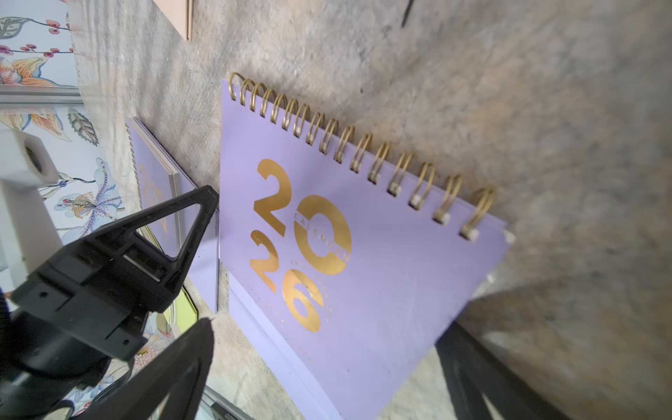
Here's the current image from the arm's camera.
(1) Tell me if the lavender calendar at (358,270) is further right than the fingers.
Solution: yes
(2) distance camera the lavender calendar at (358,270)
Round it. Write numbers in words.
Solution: four inches
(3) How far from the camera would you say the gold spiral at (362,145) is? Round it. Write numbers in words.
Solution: four inches
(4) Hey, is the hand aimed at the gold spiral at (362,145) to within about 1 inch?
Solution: no
